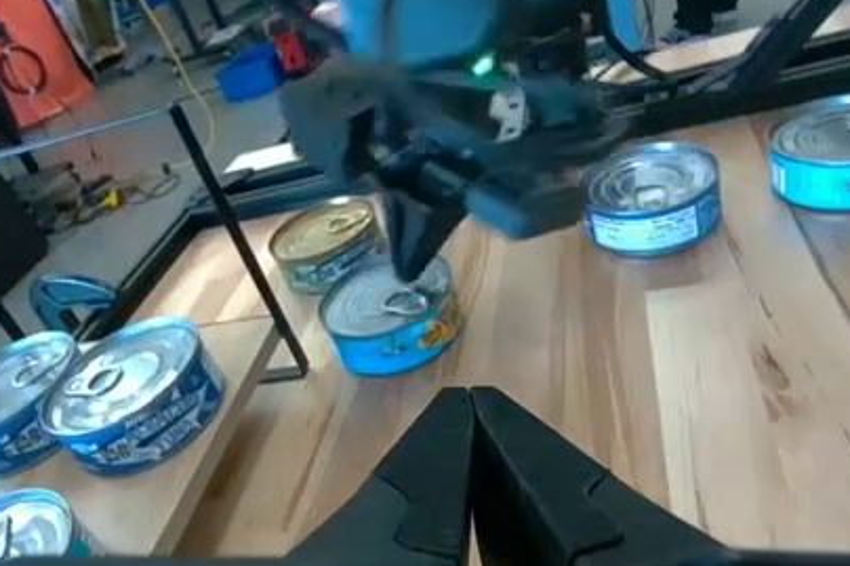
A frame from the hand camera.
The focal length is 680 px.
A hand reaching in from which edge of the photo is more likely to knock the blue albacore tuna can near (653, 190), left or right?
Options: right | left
right

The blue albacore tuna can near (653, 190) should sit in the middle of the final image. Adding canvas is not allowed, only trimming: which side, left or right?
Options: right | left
left

